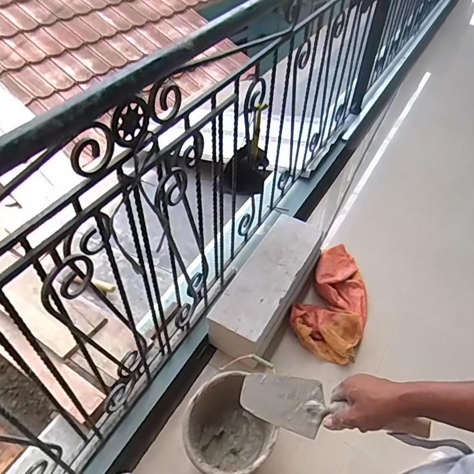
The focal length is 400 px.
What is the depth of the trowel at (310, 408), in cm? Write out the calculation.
Edges: (248, 374), (427, 437)
True size ≈ 30.2 cm
Size in the image = √((427 - 248)² + (437 - 374)²) = 190 px
Depth = focal length × true size / size in the image = 400 × 30.2 / 190 = 63.6 cm
